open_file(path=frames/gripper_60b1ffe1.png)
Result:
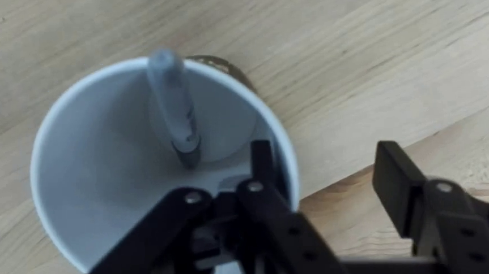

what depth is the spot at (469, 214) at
Roughly 10.8 cm from the viewpoint.
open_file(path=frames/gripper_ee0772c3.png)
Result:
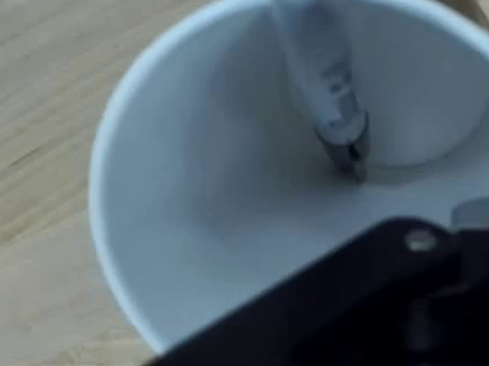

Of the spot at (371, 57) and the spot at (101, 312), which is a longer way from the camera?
The spot at (101, 312), I'd say.
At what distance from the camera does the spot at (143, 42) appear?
Depth: 26.3 cm.
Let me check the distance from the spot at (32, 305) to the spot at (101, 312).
About 2.4 cm, straight-line.
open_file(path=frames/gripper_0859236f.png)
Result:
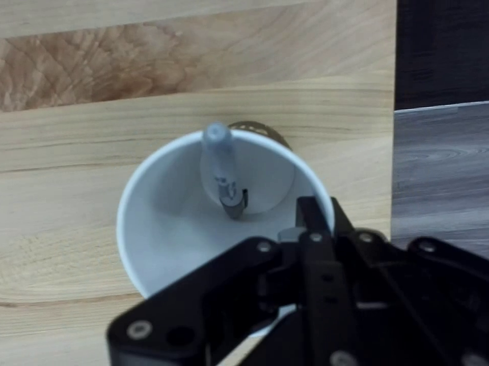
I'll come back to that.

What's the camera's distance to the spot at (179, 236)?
It's about 21.2 cm away.
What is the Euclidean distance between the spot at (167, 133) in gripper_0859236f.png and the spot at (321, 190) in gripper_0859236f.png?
Straight line: 13.0 cm.
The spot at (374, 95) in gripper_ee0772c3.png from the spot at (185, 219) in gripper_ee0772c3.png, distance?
Approximately 7.8 cm.
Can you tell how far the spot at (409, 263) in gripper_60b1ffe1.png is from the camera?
About 9.6 cm from the camera.
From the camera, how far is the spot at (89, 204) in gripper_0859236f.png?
Maybe 25.9 cm.
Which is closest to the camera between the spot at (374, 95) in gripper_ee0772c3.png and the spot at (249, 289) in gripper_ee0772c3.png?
It's the spot at (249, 289) in gripper_ee0772c3.png.
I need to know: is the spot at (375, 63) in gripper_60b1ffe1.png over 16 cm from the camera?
Yes.
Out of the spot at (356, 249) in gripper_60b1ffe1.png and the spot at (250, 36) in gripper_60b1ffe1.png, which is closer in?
The spot at (250, 36) in gripper_60b1ffe1.png, it seems.
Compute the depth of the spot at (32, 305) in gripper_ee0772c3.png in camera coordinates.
That's 31.1 cm.
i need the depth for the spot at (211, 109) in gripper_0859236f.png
Depth: 23.8 cm.
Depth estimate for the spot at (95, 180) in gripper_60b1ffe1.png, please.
About 18.1 cm.
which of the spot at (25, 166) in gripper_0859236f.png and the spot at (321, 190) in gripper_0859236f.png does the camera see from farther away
The spot at (25, 166) in gripper_0859236f.png sits farther back.
